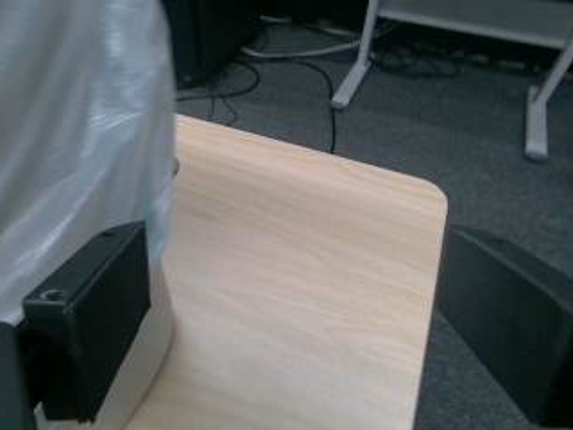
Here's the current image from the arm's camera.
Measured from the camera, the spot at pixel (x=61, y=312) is 6.0 centimetres away.
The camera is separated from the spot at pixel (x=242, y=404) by 21.9 centimetres.
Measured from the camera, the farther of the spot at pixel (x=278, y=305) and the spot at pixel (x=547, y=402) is the spot at pixel (x=278, y=305).
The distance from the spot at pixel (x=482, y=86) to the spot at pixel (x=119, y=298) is 210.5 centimetres.
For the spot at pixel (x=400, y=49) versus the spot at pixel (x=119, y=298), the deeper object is the spot at pixel (x=400, y=49).
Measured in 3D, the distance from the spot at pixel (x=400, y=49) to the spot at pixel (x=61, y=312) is 228.5 centimetres.
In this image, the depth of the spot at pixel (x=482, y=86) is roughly 186.4 centimetres.
